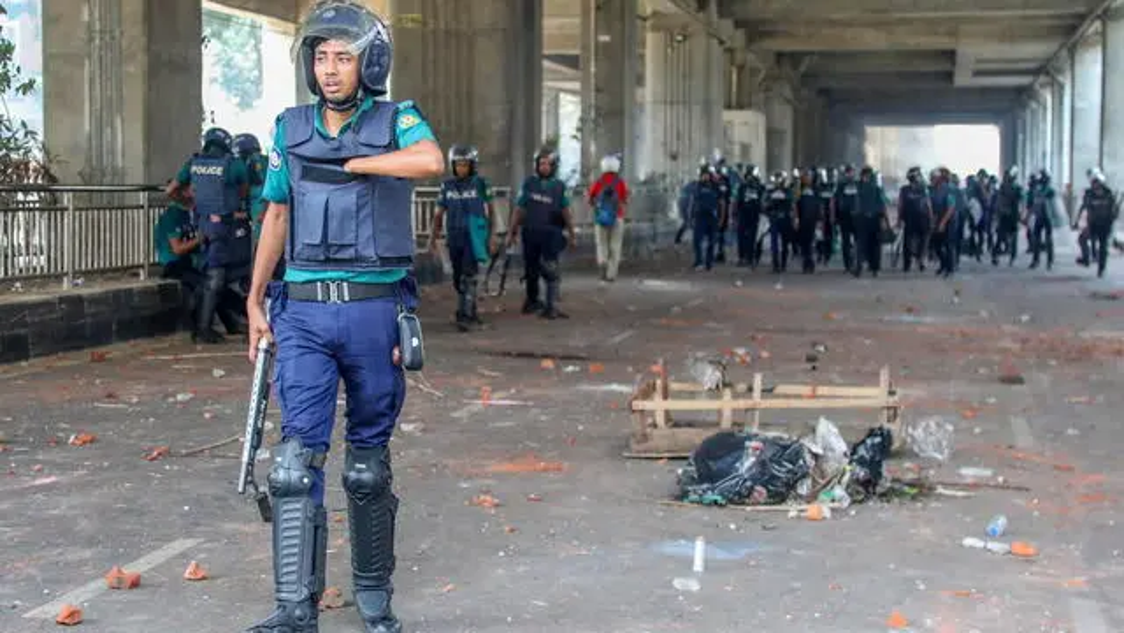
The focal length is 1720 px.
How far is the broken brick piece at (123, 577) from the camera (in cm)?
649.6
